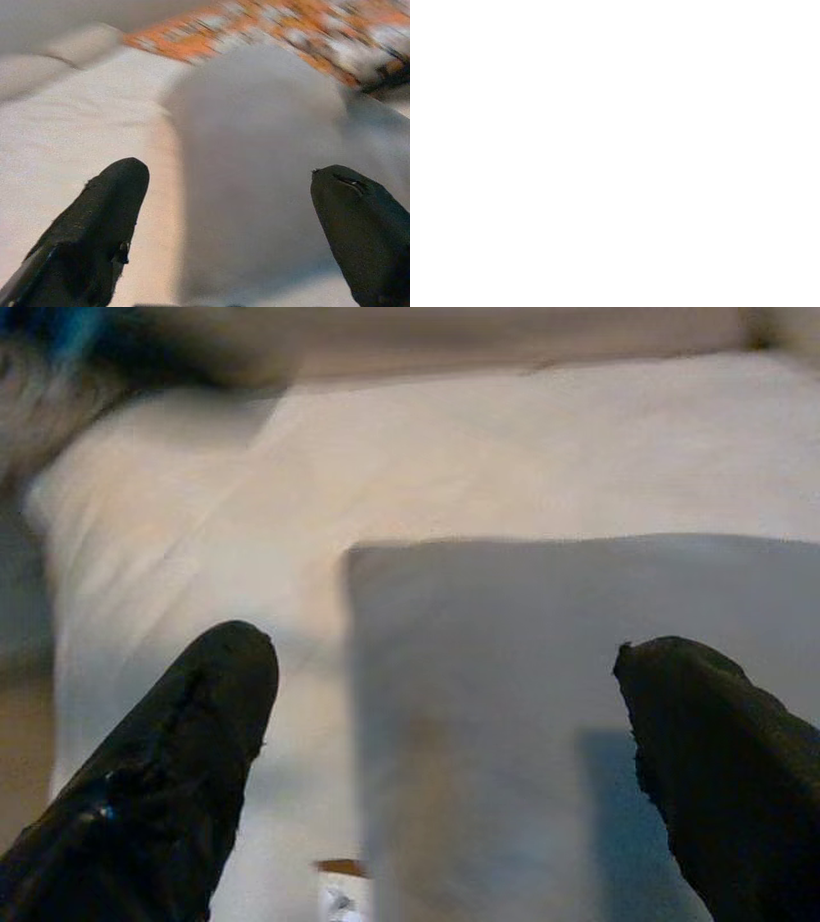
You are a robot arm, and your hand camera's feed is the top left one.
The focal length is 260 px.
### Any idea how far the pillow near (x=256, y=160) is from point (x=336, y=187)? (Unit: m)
0.178 m.

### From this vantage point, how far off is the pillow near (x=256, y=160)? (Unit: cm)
26.4 cm.

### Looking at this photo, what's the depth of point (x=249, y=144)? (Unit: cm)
27.6 cm.

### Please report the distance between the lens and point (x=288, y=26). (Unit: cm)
77.9 cm.

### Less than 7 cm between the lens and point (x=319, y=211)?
Nope.

